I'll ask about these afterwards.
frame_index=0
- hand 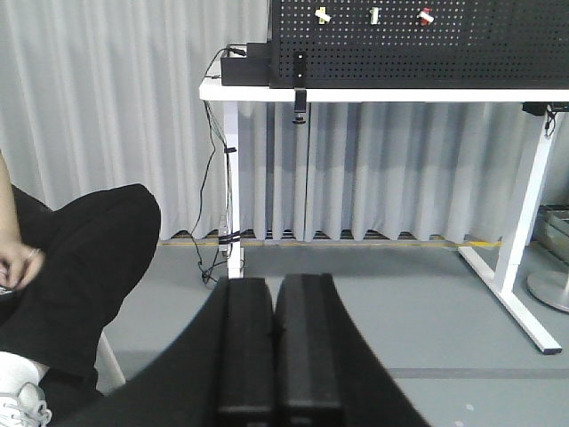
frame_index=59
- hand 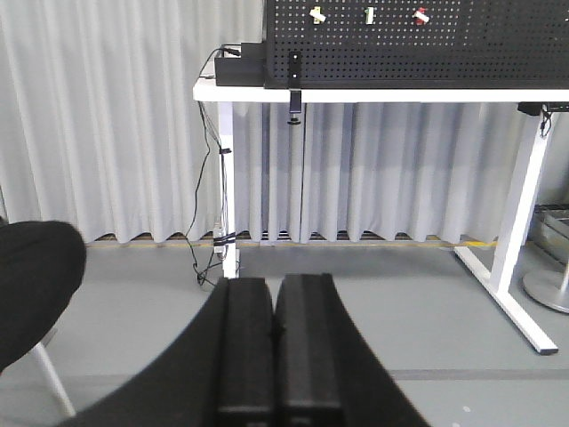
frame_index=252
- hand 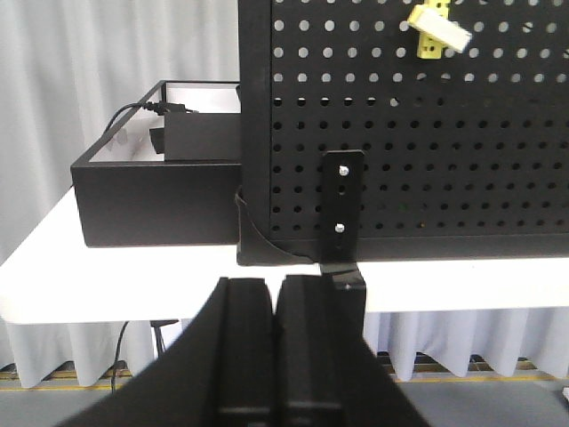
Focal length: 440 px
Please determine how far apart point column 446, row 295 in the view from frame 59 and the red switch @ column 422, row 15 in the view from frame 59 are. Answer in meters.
Around 1.117 m, point to point.
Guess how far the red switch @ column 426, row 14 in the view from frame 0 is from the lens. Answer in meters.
1.053 m, roughly.
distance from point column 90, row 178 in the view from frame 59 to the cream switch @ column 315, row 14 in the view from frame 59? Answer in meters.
Just about 1.305 m.
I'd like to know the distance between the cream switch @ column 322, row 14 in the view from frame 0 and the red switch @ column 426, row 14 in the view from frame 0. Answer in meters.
About 0.249 m.
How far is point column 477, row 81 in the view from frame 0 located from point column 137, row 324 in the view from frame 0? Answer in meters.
They're about 1.301 m apart.
